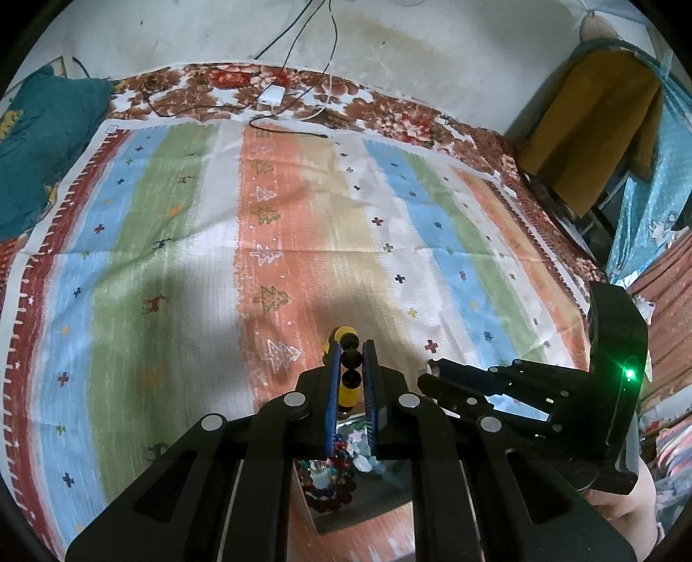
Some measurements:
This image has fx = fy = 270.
The depth of pixel (554, 179) is 890 mm.
The jewelry box at (346, 489) is at a depth of 205 mm.
The depth of the striped cloth at (303, 242) is 371 mm.
Along the camera's viewing axis, pixel (266, 293) is 306 mm out.
